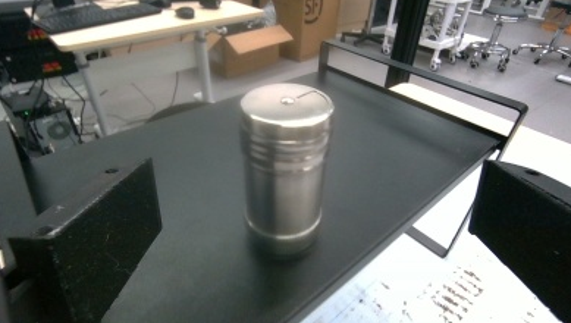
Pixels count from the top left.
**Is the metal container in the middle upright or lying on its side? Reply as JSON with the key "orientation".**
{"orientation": "upright"}

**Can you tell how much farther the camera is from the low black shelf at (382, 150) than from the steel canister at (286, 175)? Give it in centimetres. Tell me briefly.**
Estimated 12 cm.

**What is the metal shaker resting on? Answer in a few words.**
A flat black tray-like surface

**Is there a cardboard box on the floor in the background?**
Yes, there is a cardboard box on the floor in the background.

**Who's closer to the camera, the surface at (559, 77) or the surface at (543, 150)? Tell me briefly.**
The surface at (543, 150), I think.

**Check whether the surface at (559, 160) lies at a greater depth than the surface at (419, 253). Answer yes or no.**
Yes.

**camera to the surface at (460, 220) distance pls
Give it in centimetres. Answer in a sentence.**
It's 39 cm away.

